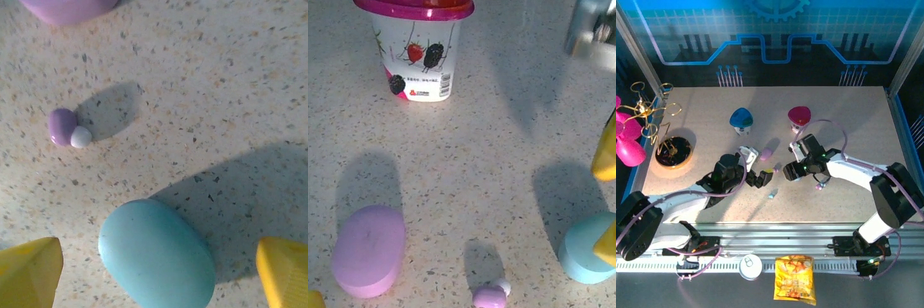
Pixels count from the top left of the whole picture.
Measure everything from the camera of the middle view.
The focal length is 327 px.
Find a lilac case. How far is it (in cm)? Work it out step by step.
Location: (369, 248)
Edge pixels: (356, 296), (381, 205)
Apparent span = √((381 − 356)² + (296 − 205)²) = 94 px
Actual span ≈ 6.0 cm
Depth = focal length × actual span / apparent span = 327 × 6.0 / 94 = 20.9 cm
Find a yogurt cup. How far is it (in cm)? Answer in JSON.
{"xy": [417, 42], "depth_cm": 28.0}
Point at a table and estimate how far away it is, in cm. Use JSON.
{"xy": [550, 90], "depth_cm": 37.3}
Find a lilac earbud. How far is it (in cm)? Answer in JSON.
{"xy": [492, 298], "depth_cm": 20.0}
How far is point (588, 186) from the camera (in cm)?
28.5
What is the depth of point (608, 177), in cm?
24.0
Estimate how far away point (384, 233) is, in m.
0.21
